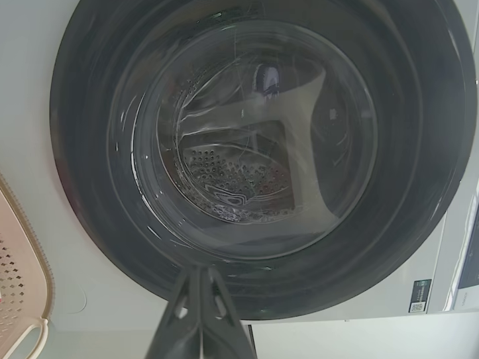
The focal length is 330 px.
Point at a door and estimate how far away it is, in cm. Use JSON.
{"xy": [88, 185], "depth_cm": 39.6}
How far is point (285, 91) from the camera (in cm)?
38.7
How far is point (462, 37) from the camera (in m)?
0.287
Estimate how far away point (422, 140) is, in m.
0.338
